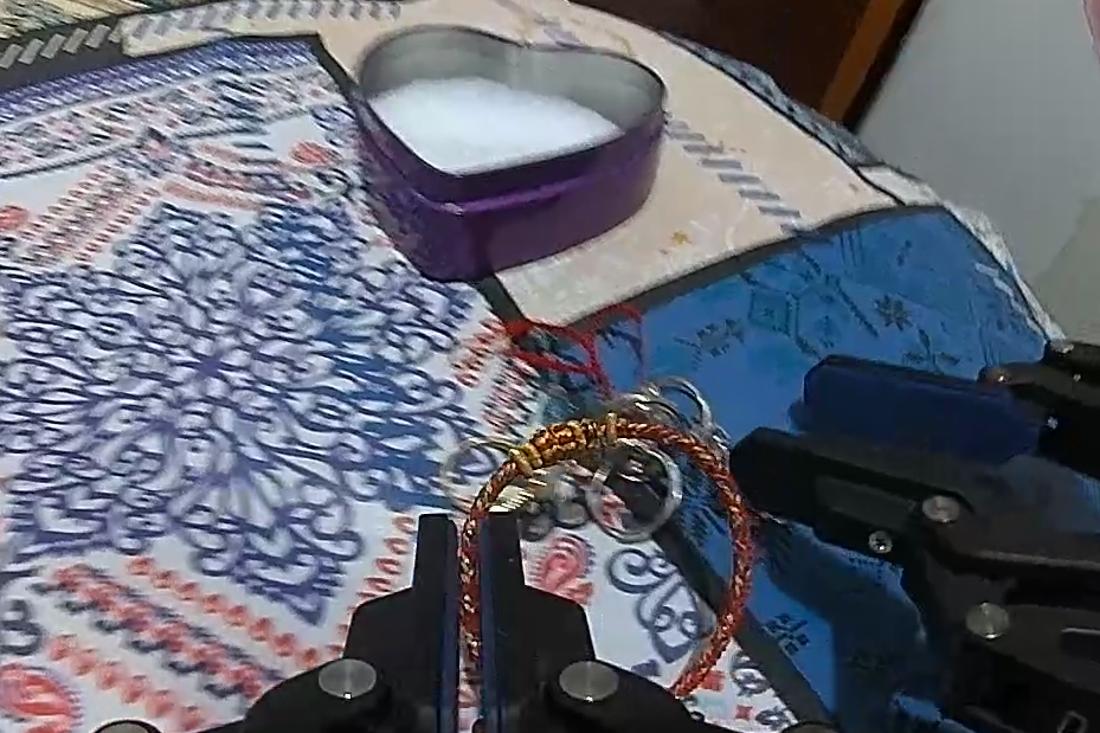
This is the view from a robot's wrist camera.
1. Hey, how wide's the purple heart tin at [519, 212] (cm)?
8.7 cm
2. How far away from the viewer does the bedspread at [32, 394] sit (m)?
0.154 m
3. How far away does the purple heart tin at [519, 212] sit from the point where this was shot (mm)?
188 mm
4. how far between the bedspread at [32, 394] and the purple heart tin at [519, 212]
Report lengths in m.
0.133 m
